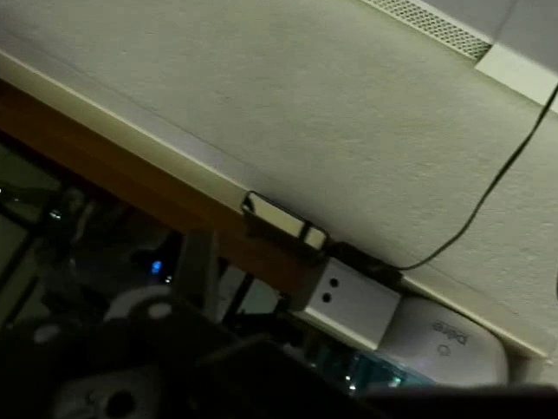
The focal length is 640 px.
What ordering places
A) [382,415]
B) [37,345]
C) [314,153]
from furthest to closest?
[314,153], [37,345], [382,415]

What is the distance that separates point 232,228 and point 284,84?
0.22m

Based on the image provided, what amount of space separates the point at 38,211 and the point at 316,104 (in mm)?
1687

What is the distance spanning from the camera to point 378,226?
49.5cm

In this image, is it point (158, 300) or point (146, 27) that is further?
point (146, 27)

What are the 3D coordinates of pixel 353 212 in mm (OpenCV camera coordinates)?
(58, 2, 496)

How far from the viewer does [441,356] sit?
496 millimetres

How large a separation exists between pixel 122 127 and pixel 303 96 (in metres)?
0.16

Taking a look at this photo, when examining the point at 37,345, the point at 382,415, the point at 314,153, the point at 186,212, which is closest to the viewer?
the point at 382,415

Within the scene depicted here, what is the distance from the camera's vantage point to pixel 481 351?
1.649ft

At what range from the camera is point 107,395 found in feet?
0.37

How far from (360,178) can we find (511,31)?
0.635ft

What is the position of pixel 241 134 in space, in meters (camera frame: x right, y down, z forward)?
(-0.030, -0.060, 0.497)

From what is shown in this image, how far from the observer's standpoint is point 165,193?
2.137 ft

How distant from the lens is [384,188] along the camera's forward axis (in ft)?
1.54

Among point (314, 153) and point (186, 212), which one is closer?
point (314, 153)

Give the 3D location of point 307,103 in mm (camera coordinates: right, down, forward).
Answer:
(21, -77, 461)

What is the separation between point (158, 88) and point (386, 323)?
25.6 centimetres

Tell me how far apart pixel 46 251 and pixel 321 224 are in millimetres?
1625

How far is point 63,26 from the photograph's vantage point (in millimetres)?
501

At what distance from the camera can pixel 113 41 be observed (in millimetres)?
502

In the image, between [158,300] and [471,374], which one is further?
[471,374]

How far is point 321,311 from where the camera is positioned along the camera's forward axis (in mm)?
483
